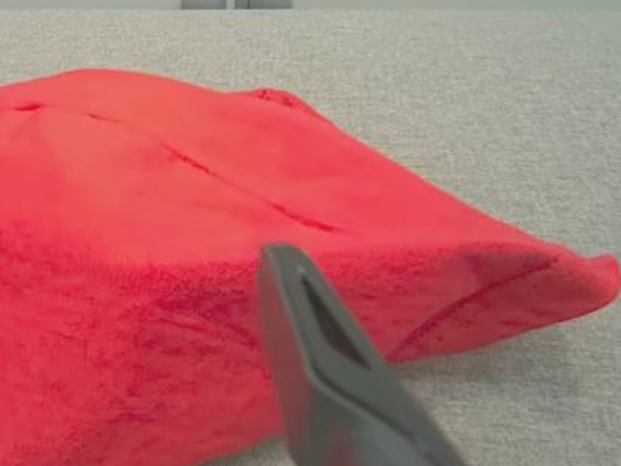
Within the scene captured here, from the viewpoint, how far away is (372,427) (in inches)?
3.28

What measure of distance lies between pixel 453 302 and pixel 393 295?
0.067 feet

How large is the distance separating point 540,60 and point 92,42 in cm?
22.3

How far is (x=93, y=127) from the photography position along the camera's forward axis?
21.7cm

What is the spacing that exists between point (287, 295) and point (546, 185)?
241mm

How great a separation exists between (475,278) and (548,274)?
17mm

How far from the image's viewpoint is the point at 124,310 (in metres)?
0.18

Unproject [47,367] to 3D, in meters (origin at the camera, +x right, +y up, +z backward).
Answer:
(-0.062, -0.033, -0.171)

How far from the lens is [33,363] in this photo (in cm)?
17.1

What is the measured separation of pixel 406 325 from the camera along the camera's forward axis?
207 mm

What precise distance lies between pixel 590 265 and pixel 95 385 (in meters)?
0.13

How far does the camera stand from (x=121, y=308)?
0.18 m

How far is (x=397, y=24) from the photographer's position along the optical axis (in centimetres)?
43.4

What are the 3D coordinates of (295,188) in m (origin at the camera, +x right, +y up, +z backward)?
(-0.005, 0.013, -0.233)

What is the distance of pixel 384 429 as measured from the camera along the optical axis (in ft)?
0.27

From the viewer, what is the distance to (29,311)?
0.576ft

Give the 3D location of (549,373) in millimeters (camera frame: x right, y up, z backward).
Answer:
(68, -42, -252)

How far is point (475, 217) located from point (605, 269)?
0.04 m
